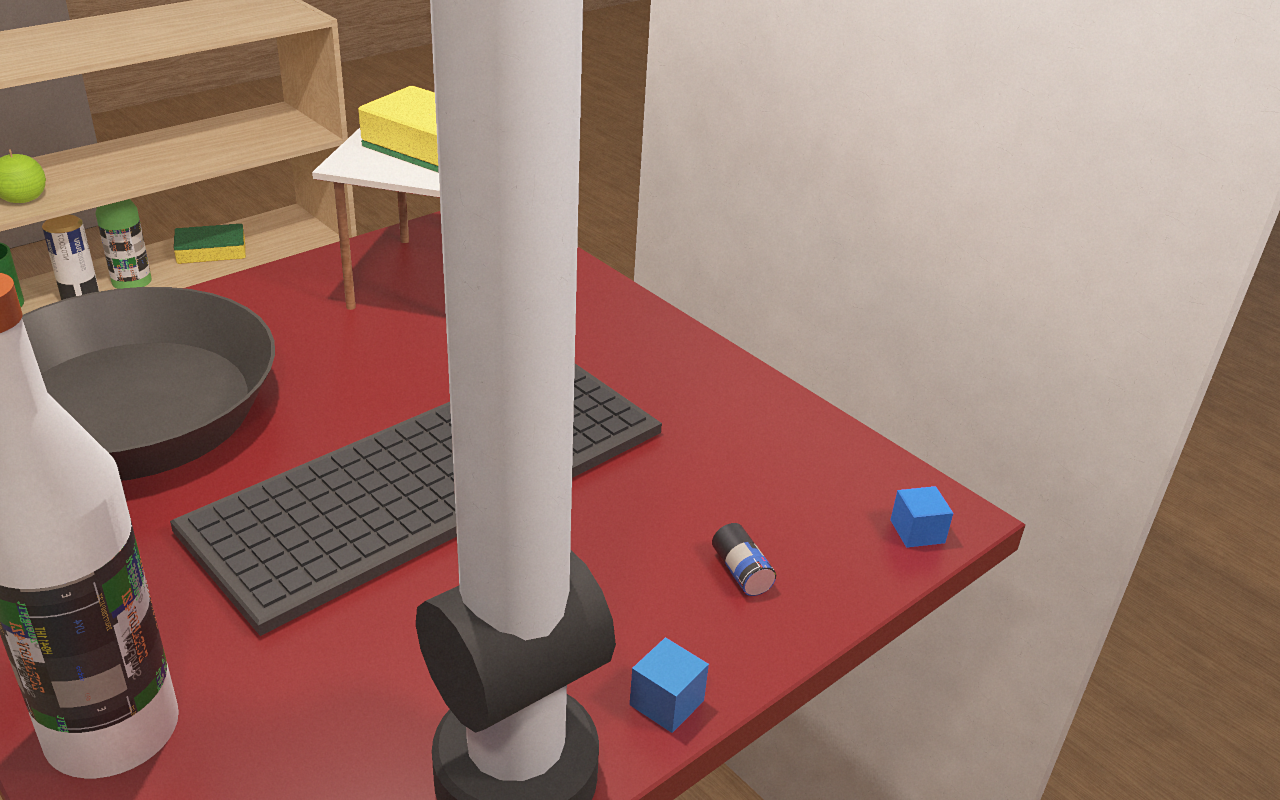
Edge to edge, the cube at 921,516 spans 0.045 m.
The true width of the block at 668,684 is 0.048 m.
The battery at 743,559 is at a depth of 0.822 m.
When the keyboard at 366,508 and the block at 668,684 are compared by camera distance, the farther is the keyboard.
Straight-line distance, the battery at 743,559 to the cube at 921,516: 0.141 m.
